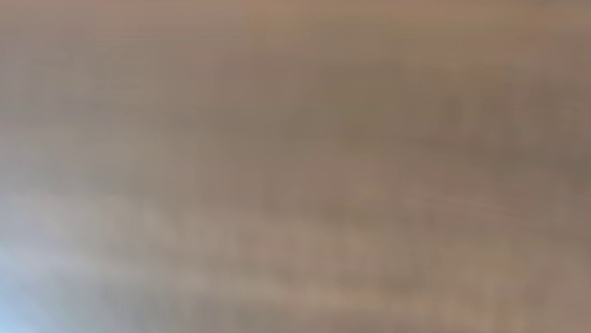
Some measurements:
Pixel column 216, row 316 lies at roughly 296mm from the camera.
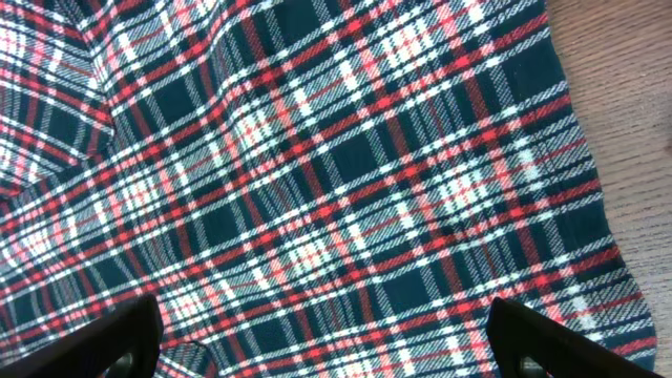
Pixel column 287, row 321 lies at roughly 199mm from the camera.
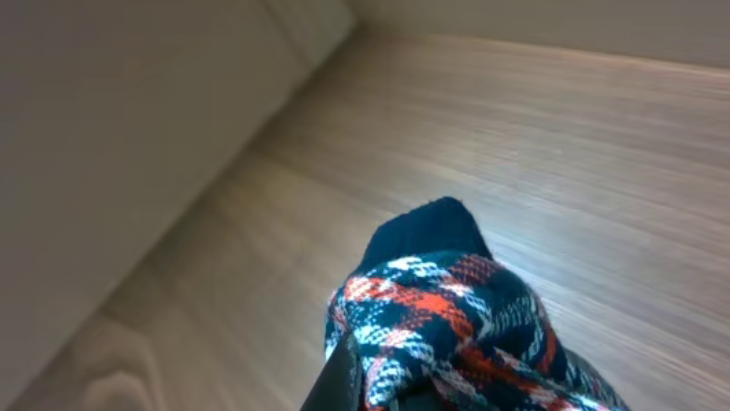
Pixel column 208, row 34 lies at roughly 583mm from the camera.
